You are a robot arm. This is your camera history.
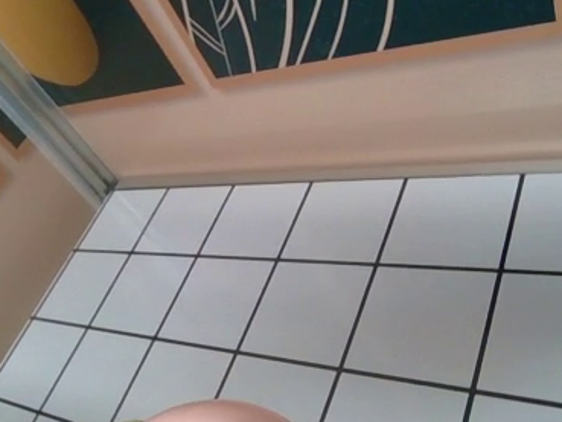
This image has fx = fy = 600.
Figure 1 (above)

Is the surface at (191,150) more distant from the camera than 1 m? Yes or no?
no
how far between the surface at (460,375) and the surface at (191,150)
0.427 m
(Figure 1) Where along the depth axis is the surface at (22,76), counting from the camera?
0.725 m
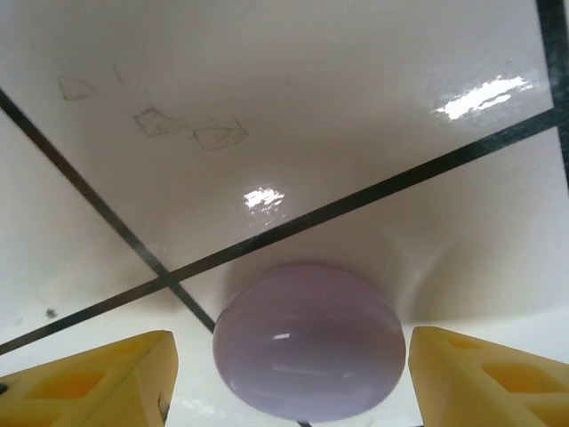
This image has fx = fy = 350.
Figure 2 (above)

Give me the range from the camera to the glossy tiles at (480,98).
0.067 m
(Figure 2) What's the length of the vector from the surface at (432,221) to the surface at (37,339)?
0.133 m
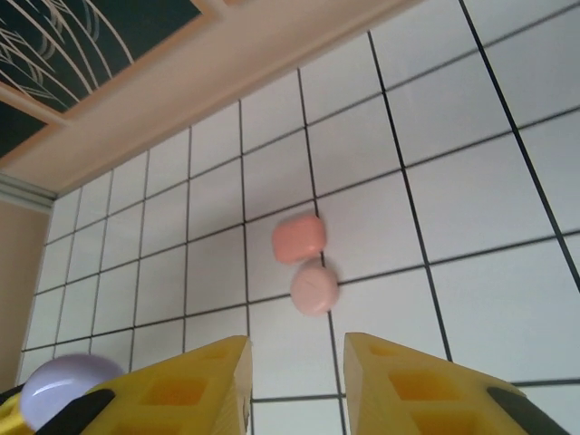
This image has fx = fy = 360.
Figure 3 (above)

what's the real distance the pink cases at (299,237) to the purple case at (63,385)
0.242 m
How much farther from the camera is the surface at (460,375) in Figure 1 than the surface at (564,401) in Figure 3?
0.174 m
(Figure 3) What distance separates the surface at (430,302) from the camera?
0.305 m
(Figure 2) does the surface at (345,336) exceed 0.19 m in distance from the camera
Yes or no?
no
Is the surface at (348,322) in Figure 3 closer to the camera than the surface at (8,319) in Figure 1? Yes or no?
yes
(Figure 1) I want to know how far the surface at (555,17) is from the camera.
0.446 m
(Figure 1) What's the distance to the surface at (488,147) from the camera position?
0.550 m
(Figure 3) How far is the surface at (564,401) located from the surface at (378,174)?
0.233 m
